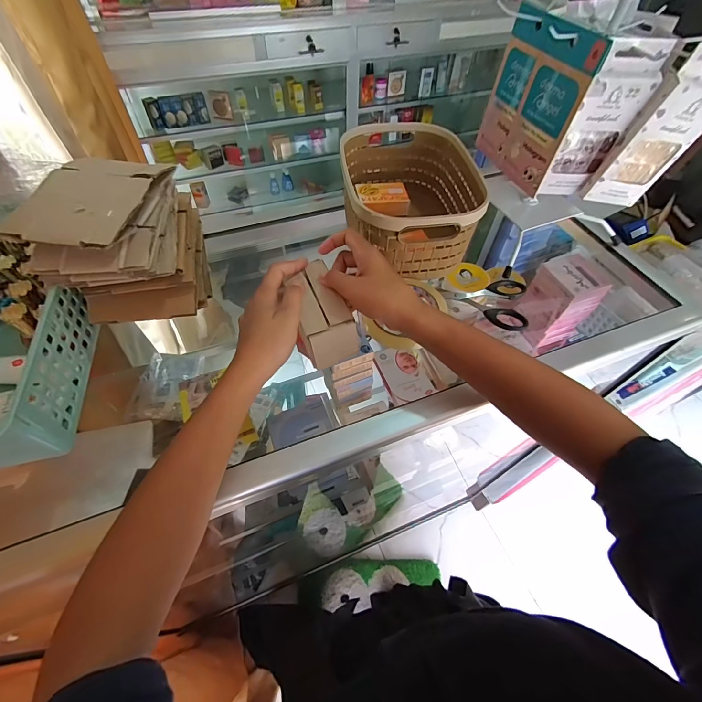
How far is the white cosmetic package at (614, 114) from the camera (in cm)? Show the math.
Edges: (642, 36), (570, 195)
Physical size ≈ 18.0 cm
Size in the image = sqrt((642 - 570)^2 + (195 - 36)^2) = 175 px
Focal length ≈ 350 px
Distance = focal length * physical size / size in the image = 350 * 18.0 / 175 = 36.0 cm
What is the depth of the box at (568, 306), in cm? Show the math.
Edges: (594, 259), (523, 336)
Physical size ≈ 17.4 cm
Size in the image = sqrt((594 - 523)^2 + (336 - 259)^2) = 105 px
Distance = focal length * physical size / size in the image = 350 * 17.4 / 105 = 58.0 cm
